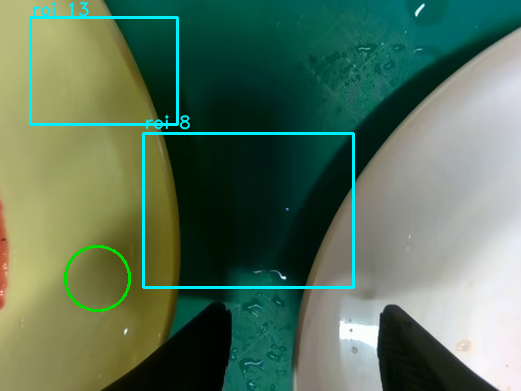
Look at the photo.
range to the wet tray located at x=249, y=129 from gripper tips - 0.053m
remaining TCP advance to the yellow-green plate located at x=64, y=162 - 0.012m
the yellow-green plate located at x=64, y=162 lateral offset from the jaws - 0.060m to the left
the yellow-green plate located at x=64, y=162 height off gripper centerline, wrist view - 0.041m up
